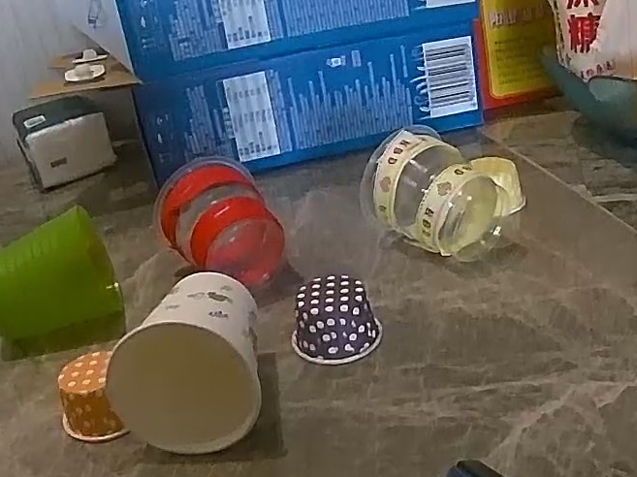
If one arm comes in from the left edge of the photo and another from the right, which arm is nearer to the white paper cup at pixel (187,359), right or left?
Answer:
left
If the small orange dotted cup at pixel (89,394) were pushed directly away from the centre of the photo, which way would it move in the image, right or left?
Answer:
left
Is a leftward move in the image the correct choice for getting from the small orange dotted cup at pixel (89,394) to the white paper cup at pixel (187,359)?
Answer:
no
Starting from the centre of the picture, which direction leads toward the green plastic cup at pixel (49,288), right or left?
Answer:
left
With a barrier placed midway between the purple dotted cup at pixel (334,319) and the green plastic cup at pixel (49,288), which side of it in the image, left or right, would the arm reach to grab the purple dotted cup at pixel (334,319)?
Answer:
right
